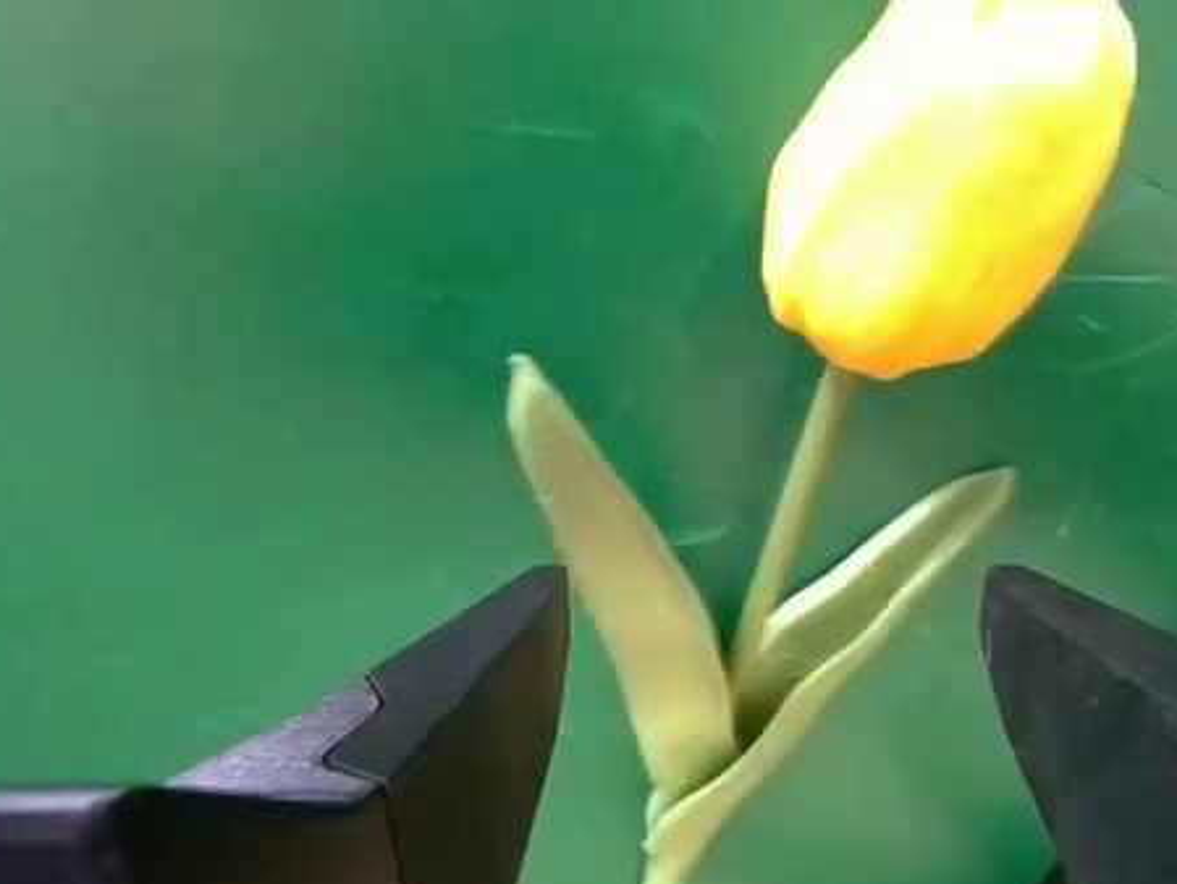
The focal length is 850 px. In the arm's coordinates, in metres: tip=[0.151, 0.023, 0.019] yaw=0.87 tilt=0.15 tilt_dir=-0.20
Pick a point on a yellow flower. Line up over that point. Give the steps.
Yellow flower: at (945, 161)
Going straight down, the gripper lands at: (766, 475)
Error right in the image ≈ 0.014 m
Error up in the image ≈ 0.053 m
Image right, in the arm's axes = (cos(yaw), sin(yaw)) = (cos(0.87), sin(0.87)) = (0.645, 0.764)
Image up, in the arm's axes = (-sin(yaw), cos(yaw)) = (-0.764, 0.645)
Move = error right × image right + error up × image up = 0.014 × (0.645, 0.764) + 0.053 × (-0.764, 0.645) = (-0.031, 0.045) m
Target = tip + move = (0.151, 0.023) + (-0.031, 0.045) = (0.120, 0.068) m
Distance to move = √((-0.031)² + 0.045²) = 0.055 m
Lined up already (within 0.02 m)? 0.055 ≥ 0.02, so no
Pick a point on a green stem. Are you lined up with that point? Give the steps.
Green stem: at (829, 405)
Going straight down, the gripper lands at: (766, 475)
Error right in the image ≈ 0.010 m
Error up in the image ≈ 0.012 m
Image right, in the arm's axes = (cos(yaw), sin(yaw)) = (cos(0.87), sin(0.87)) = (0.645, 0.764)
Image up, in the arm's axes = (-sin(yaw), cos(yaw)) = (-0.764, 0.645)
Move = error right × image right + error up × image up = 0.010 × (0.645, 0.764) + 0.012 × (-0.764, 0.645) = (-0.003, 0.015) m
Target = tip + move = (0.151, 0.023) + (-0.003, 0.015) = (0.148, 0.038) m
Distance to move = √((-0.003)² + 0.015²) = 0.015 m
Lined up (within 0.02 m)? 0.015 < 0.02, so yes
